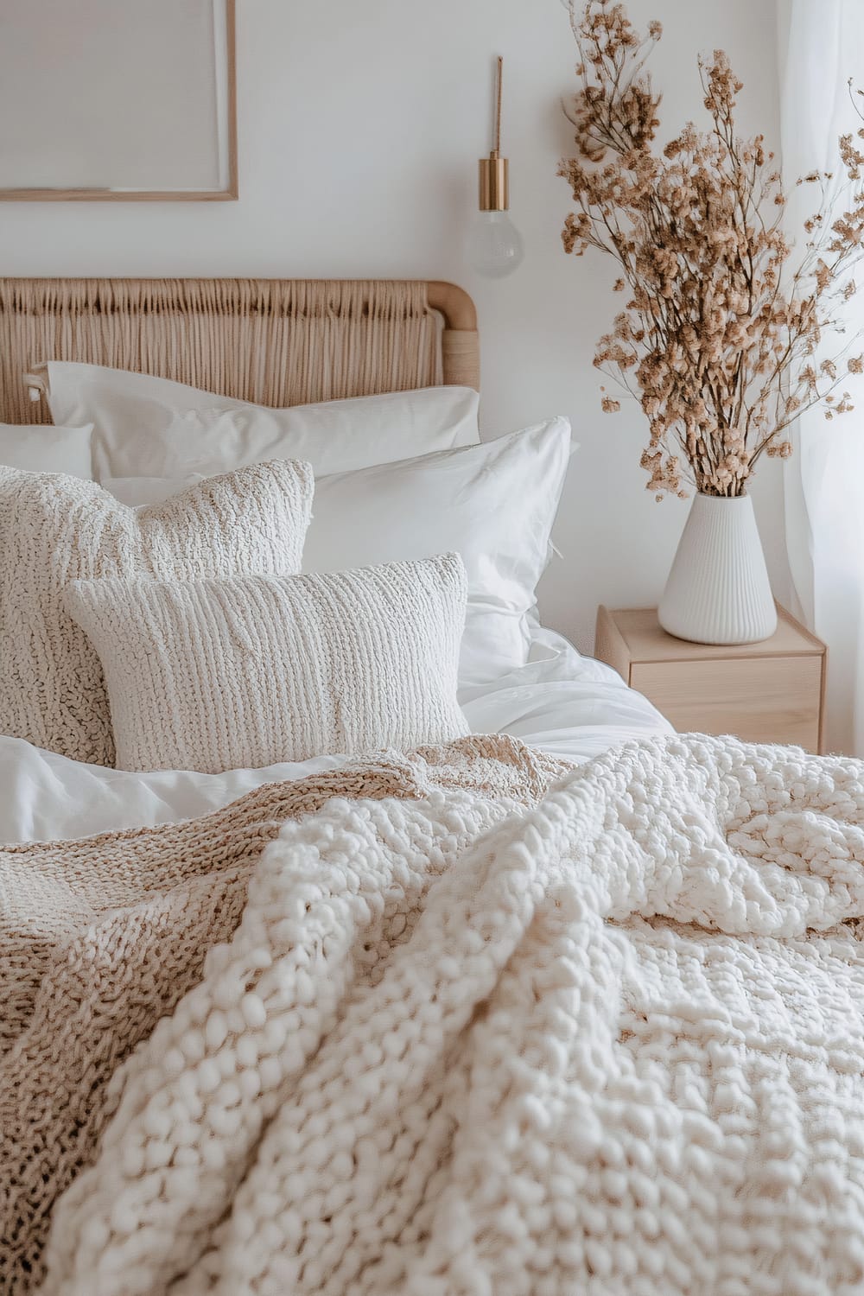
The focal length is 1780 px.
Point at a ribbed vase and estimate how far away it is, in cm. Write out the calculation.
Position in the image: (719, 577)
Opposite edges: (716, 643), (721, 498)
Size in the image = sqrt((721 - 716)^2 + (643 - 498)^2) = 145 px
True size ≈ 23.3 cm
Distance from the camera = focal length * true size / size in the image = 1780 * 23.3 / 145 = 286.0 cm
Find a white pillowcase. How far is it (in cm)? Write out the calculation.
Position in the image: (443, 518)
Opposite edges: (105, 484), (548, 542)
Size in the image = sqrt((548 - 105)^2 + (542 - 484)^2) = 447 px
True size ≈ 66.4 cm
Distance from the camera = focal length * true size / size in the image = 1780 * 66.4 / 447 = 264.4 cm
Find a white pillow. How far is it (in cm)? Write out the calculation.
Position in the image: (250, 430)
Opposite edges: (52, 415), (475, 435)
Size in the image = sqrt((475 - 52)^2 + (435 - 415)^2) = 423 px
True size ≈ 66.1 cm
Distance from the camera = focal length * true size / size in the image = 1780 * 66.1 / 423 = 278.2 cm
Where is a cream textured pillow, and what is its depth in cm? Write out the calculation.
Position in the image: (276, 663)
Opposite edges: (105, 674), (454, 655)
Size in the image = sqrt((454 - 105)^2 + (674 - 655)^2) = 350 px
True size ≈ 42.4 cm
Distance from the camera = focal length * true size / size in the image = 1780 * 42.4 / 350 = 215.6 cm
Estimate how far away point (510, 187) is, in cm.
296.6
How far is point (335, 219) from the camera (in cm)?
296.8
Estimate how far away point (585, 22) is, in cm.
287.1
